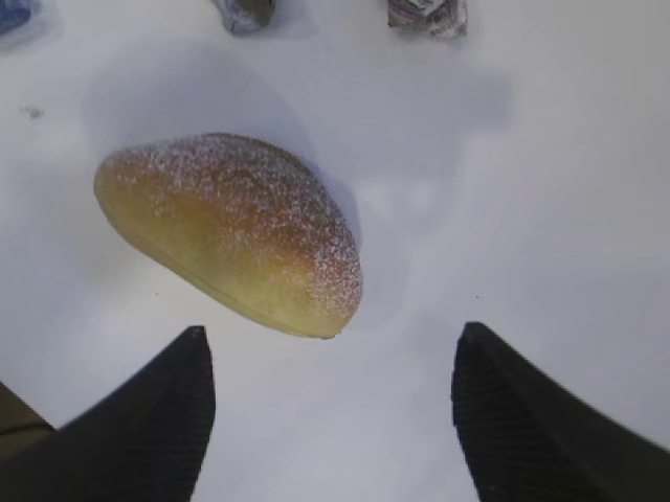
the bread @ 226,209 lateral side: left
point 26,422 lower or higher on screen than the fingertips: lower
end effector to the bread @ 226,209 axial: 7 centimetres
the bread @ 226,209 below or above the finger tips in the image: above
